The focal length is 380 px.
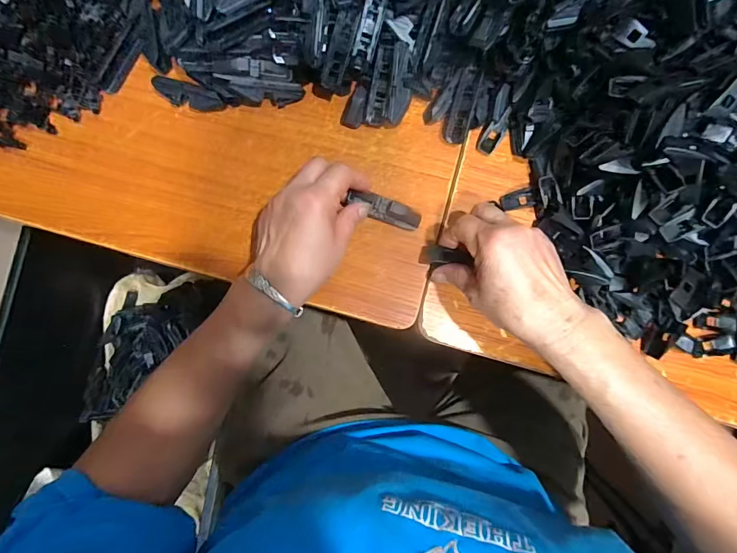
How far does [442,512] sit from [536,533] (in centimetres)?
5.9

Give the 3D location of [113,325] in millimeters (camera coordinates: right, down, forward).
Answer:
(-562, 108, 844)

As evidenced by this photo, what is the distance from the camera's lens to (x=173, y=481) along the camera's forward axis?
0.285m

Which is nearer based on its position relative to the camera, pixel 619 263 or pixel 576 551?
pixel 576 551

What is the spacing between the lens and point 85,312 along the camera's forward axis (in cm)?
83.7

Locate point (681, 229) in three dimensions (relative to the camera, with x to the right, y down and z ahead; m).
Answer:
(0.278, -0.042, 0.341)

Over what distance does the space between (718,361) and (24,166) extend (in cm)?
71.2

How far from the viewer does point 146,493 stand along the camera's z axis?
10.67 inches

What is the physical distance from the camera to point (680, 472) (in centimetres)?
24.6

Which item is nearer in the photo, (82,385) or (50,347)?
(50,347)

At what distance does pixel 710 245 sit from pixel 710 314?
74 mm

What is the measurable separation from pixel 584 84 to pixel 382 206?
0.687ft

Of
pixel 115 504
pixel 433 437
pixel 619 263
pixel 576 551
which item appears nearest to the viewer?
pixel 576 551

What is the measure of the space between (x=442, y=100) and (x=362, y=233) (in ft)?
0.508

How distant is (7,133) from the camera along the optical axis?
15.28 inches

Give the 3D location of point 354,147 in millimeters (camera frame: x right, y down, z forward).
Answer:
(-14, -132, 393)

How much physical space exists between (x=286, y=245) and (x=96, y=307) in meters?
0.791

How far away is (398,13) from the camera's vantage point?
36.5 centimetres

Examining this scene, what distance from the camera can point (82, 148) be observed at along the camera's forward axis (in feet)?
1.300

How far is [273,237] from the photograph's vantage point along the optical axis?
1.003ft

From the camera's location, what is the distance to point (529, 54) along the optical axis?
0.360 meters

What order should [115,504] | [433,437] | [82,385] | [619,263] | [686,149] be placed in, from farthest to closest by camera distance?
[82,385] > [433,437] > [619,263] > [686,149] > [115,504]

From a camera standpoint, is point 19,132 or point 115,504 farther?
point 19,132
